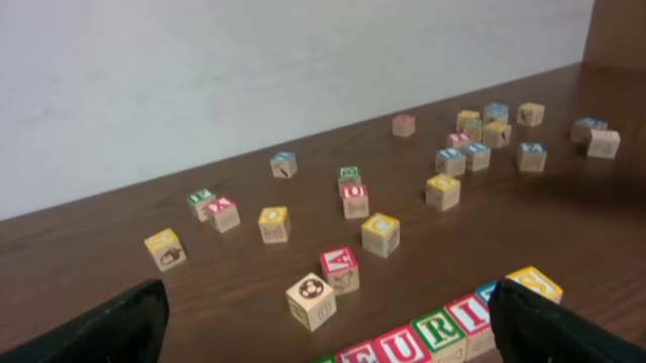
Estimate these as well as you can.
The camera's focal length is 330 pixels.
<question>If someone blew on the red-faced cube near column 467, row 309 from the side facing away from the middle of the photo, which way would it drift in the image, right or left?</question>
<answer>Left.</answer>
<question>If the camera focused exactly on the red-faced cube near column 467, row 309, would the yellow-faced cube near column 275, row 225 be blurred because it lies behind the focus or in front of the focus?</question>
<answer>Behind the focus.</answer>
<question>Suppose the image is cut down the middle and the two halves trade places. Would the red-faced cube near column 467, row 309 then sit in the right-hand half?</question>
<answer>No.</answer>
